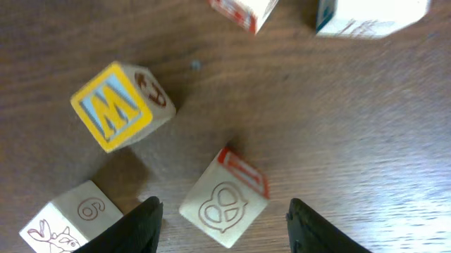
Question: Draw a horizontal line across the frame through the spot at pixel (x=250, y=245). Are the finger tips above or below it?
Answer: above

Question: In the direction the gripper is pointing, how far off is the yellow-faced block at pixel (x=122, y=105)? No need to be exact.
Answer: 1 in

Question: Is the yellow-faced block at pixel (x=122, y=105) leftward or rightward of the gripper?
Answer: left

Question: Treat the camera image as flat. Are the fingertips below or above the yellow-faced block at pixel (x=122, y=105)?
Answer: below

